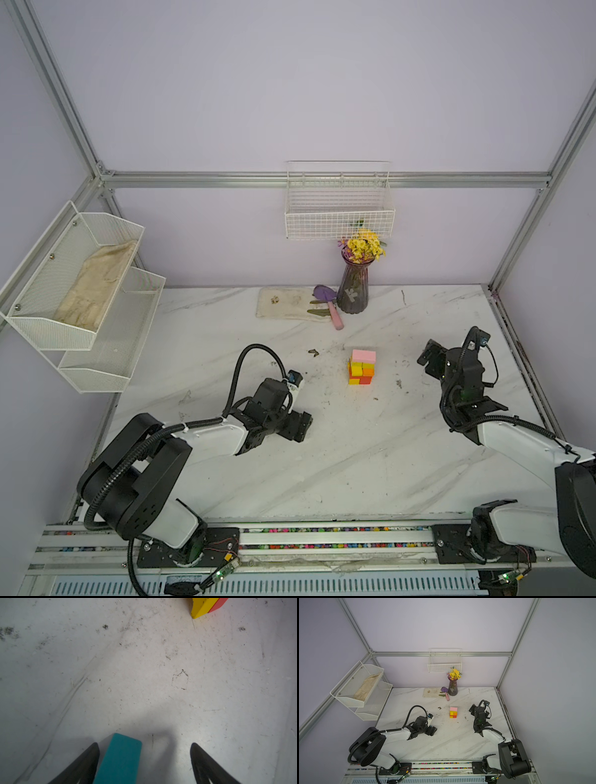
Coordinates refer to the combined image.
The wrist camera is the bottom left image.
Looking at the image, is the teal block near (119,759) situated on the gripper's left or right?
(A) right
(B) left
B
